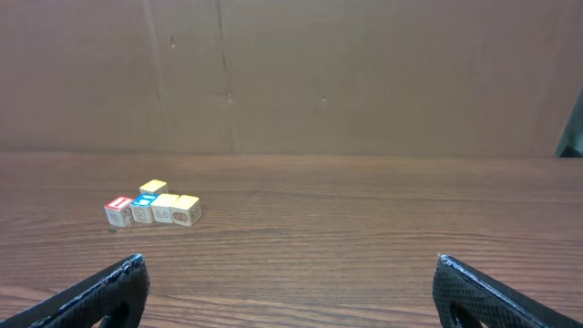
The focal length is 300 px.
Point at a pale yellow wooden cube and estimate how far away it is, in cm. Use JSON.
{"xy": [187, 213], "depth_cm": 41.1}
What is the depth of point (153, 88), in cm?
60.7
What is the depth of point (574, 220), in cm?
40.9
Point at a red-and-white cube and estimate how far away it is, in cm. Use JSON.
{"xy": [118, 210], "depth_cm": 41.1}
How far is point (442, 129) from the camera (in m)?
0.593
